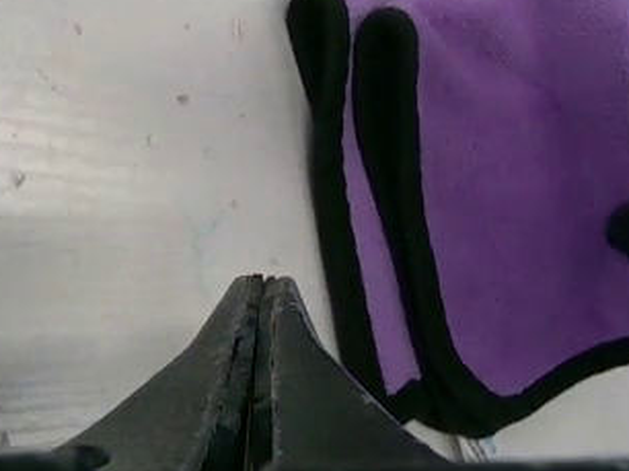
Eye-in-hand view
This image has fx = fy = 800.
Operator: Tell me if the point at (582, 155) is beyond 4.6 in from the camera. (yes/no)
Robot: Yes.
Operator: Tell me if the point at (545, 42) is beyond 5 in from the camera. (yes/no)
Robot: Yes.
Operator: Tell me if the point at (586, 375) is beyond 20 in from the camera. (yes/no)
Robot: No.
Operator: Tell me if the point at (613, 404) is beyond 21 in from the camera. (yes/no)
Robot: No.
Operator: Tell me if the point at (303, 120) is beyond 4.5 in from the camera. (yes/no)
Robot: Yes.
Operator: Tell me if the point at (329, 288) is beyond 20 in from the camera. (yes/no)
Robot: No.
